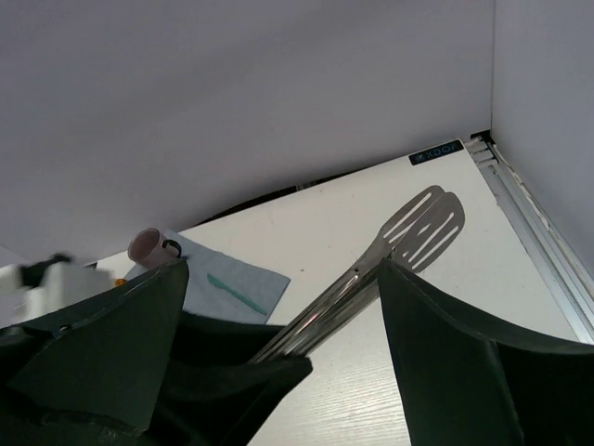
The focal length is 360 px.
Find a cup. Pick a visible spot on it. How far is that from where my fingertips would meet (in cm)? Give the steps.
Where the fingertips would meet: at (281, 269), depth ≈ 14.9 cm
Cup: at (151, 250), depth ≈ 87.4 cm
Forward = object depth - fingertip depth = 87.4 - 14.9 = 72.5 cm
Right of the fingertips ≈ -34.5 cm
Down from the fingertips ≈ 3.6 cm
Distance = sqrt(forward^2 + right^2 + down^2) = sqrt(72.5^2 + (-34.5)^2 + 3.6^2) = 80.4 cm
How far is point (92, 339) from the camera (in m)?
0.08
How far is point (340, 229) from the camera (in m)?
0.76
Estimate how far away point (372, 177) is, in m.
0.81
